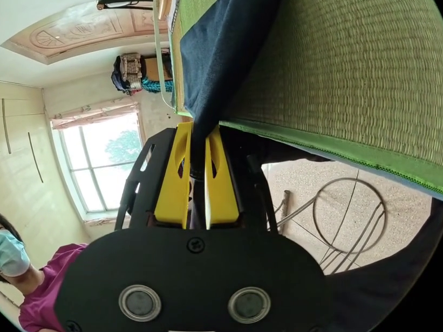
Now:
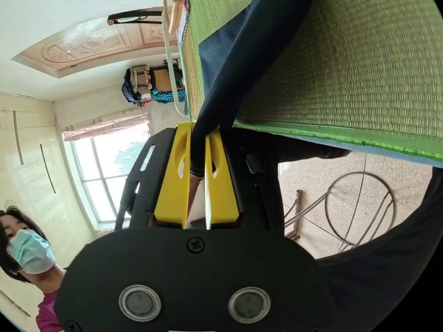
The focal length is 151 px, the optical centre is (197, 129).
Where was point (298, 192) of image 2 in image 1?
[286, 192]
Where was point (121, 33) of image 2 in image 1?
[111, 18]
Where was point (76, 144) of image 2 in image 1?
[64, 132]
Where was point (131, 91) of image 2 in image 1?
[120, 79]
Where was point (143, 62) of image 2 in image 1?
[134, 49]
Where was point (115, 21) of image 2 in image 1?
[105, 6]
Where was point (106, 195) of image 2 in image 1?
[94, 185]
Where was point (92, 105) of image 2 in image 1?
[81, 93]
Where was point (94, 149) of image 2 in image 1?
[82, 137]
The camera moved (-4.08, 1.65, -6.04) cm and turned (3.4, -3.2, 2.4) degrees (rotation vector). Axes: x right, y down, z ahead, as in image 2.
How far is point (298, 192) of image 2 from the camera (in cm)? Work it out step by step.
Match in image 1: (286, 192)
Lens distortion: too large to triangulate
Depth: about 98.7 cm
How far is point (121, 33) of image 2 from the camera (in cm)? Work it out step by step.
Match in image 1: (111, 18)
Lens distortion: too large to triangulate
Depth: about 158.4 cm
